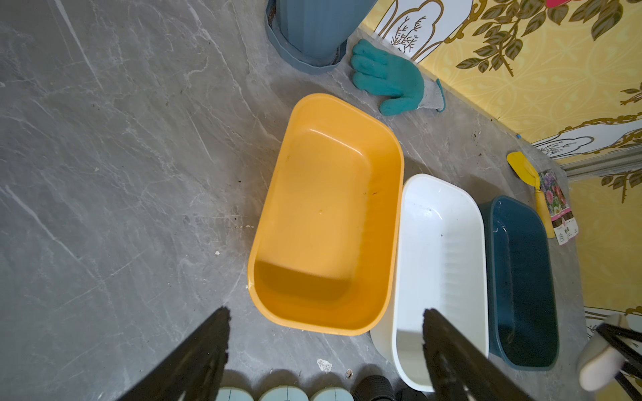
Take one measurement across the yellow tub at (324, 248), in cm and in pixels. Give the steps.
Real size ≈ 24.7 cm
Edges: (306, 329), (361, 111)
Size in the image = √((361 − 306)² + (329 − 111)²) = 225 px
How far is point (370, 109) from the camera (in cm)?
38.9
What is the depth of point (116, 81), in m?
0.24
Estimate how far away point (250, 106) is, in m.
0.30
